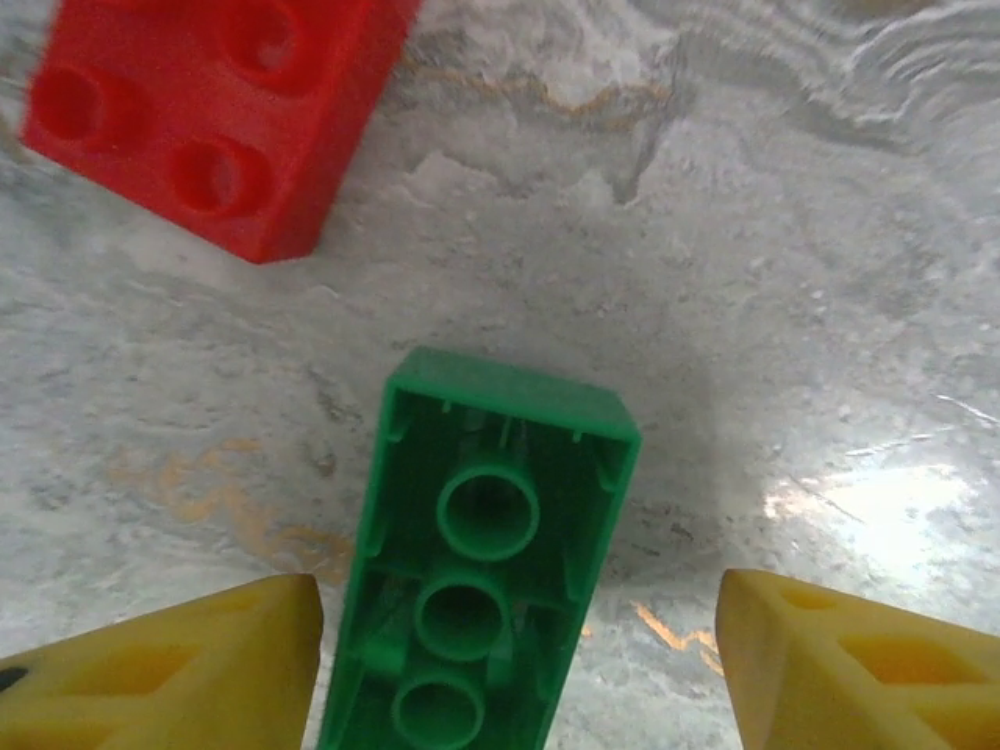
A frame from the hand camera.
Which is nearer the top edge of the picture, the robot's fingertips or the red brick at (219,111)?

The red brick at (219,111).

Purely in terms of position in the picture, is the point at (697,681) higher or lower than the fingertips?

Lower.

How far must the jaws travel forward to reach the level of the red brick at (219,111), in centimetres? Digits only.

0.8

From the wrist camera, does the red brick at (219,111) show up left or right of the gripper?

left

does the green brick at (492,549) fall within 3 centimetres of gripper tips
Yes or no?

Yes.

